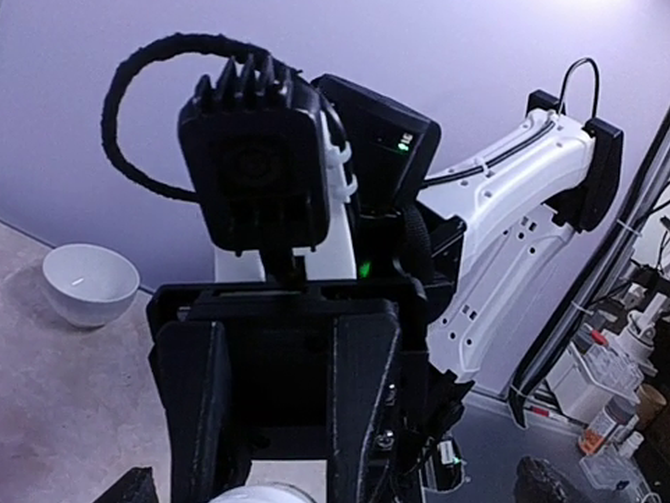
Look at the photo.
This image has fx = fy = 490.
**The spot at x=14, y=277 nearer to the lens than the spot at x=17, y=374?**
No.

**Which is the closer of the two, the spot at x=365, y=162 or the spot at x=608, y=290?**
The spot at x=365, y=162.

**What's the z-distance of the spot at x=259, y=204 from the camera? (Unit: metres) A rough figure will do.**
0.13 m.

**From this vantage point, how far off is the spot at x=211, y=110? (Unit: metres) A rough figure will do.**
0.11 m.

